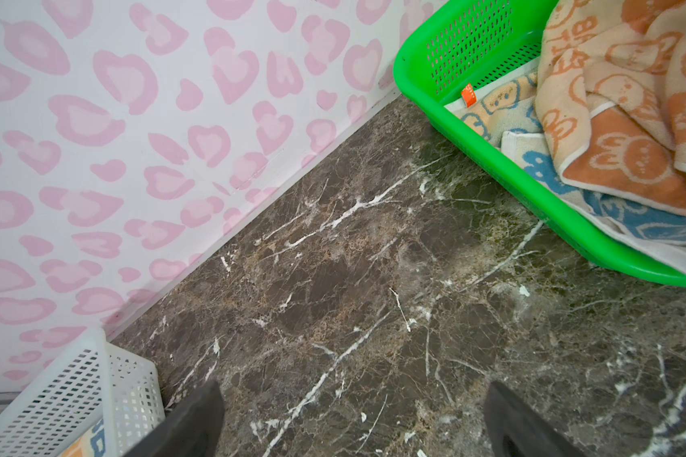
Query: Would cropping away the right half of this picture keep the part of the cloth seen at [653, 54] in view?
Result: no
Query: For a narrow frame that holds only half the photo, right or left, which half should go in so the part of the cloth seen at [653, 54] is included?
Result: right
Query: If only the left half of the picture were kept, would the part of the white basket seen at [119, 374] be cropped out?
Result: no
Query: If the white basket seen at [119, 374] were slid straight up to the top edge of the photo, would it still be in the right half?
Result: no
